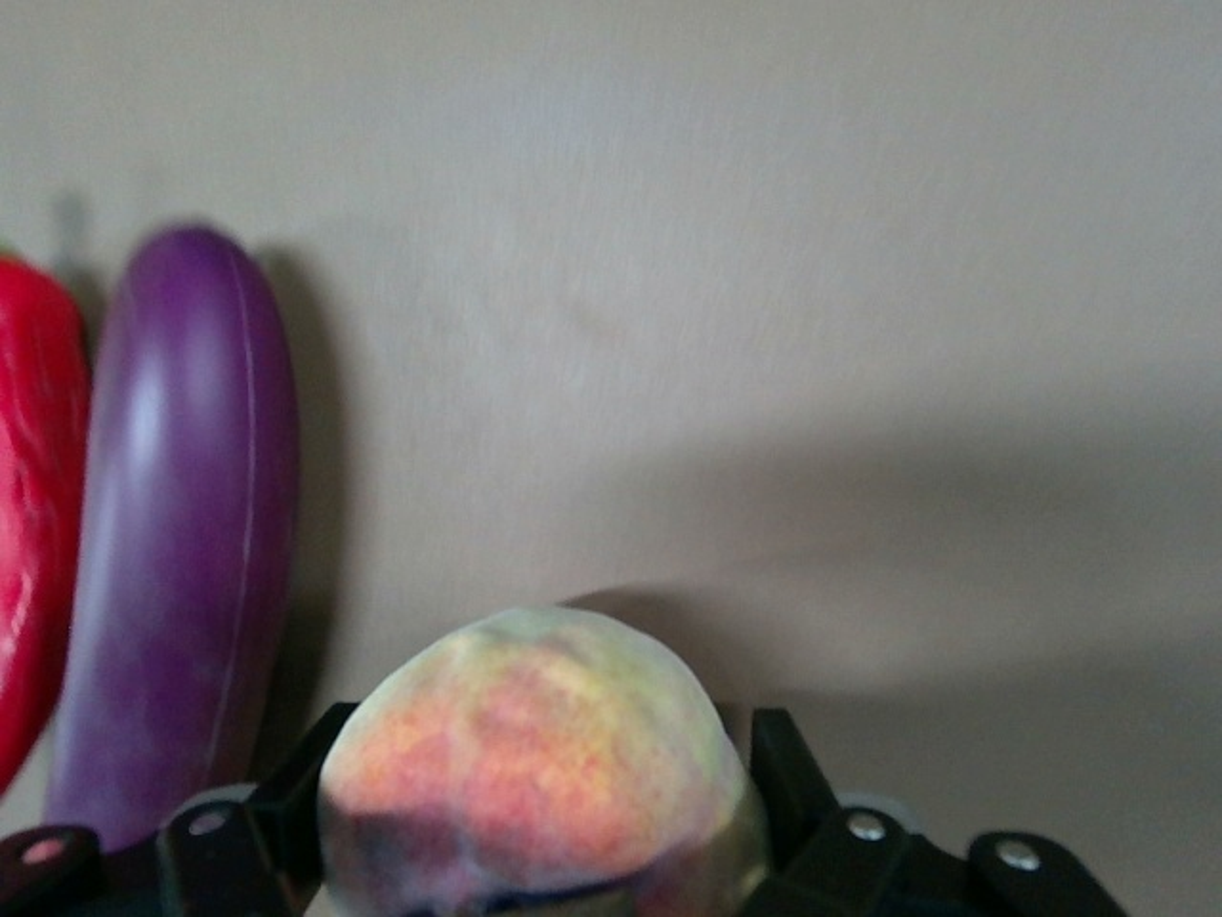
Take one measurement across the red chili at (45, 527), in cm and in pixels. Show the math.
Actual span: about 11.1 cm
Opposite edges: (45, 276), (45, 725)
Span in the image = 725 - 276 = 449 px
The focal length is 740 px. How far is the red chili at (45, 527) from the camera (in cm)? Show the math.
Depth = focal length * actual span / span in the image = 740 * 11.1 / 449 = 18.3 cm
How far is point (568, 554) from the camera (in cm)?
16.6
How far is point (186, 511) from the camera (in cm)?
14.6
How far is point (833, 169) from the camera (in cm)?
14.7
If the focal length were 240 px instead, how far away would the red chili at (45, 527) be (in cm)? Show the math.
Depth = focal length * actual span / span in the image = 240 * 11.1 / 449 = 5.9 cm
